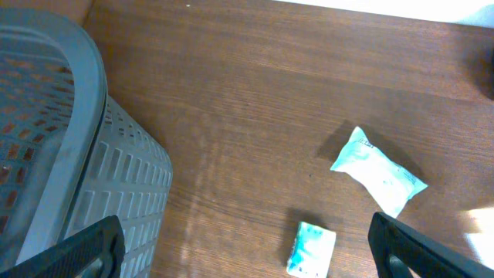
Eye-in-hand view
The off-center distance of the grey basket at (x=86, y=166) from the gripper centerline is 9.9 cm left.
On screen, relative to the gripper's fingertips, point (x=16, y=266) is lower.
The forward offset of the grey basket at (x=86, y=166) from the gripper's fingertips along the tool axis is 6.0 cm.
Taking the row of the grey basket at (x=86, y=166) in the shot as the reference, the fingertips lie below it.
